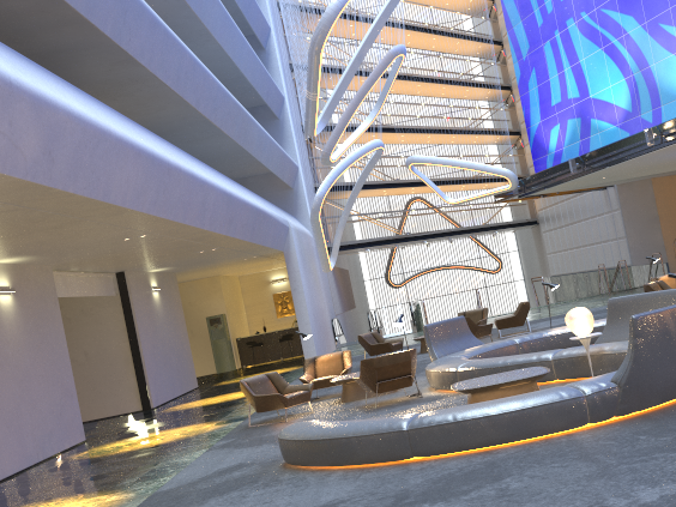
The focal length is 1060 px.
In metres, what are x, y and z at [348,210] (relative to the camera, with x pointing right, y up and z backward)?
(0.36, 1.44, -35.78)

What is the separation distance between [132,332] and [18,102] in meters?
16.7

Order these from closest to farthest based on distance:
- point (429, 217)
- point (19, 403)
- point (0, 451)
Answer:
point (0, 451)
point (19, 403)
point (429, 217)

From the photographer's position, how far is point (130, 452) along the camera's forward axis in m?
17.0

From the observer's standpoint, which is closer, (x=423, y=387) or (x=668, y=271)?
(x=423, y=387)

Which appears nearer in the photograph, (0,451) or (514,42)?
(0,451)

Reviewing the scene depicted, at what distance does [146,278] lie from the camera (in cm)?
2823

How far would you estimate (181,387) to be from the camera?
29.6 m

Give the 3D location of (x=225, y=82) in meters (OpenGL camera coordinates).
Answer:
(-3.52, 5.42, -34.18)

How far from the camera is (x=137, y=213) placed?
50.2 ft

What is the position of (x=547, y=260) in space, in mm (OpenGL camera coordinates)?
(11764, -402, -59057)

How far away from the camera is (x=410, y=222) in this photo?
49.2 metres

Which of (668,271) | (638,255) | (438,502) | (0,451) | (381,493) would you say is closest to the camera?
(438,502)

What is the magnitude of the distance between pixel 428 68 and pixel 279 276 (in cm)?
1570

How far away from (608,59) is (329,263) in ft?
37.3

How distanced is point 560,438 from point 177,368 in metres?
20.8

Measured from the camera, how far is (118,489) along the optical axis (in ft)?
42.4

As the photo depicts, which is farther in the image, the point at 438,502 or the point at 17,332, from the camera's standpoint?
the point at 17,332

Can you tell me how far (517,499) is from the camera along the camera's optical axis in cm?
769

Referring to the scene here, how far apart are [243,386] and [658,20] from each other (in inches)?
776

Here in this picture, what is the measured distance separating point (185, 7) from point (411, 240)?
2483cm

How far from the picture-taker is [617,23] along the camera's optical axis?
3290 cm

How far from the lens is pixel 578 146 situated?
121ft
